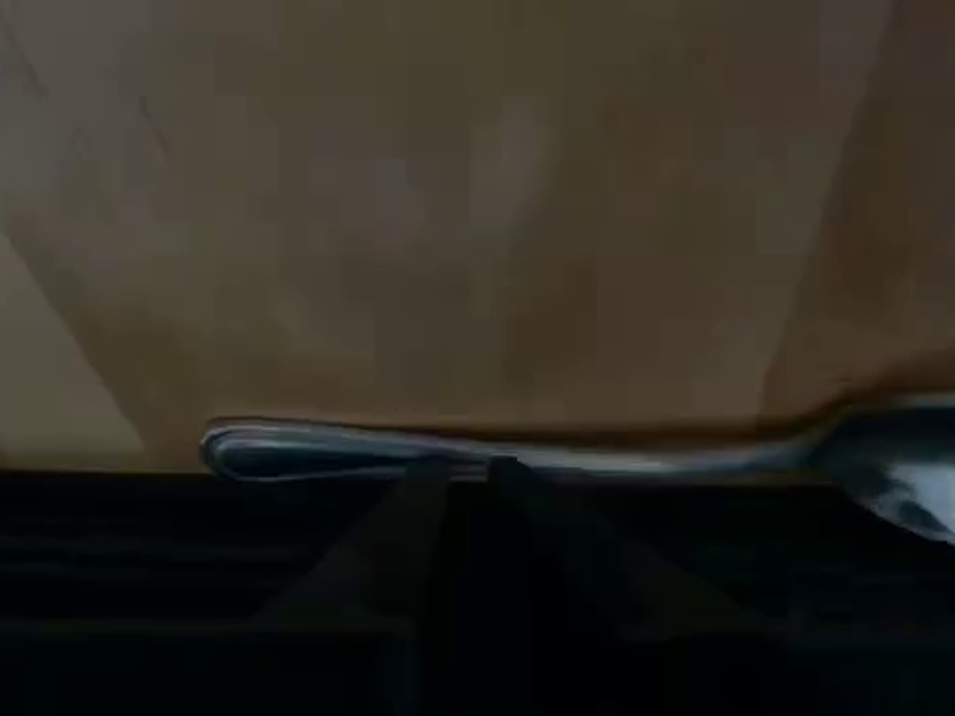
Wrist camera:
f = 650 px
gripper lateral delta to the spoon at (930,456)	Right: 7.0 centimetres.
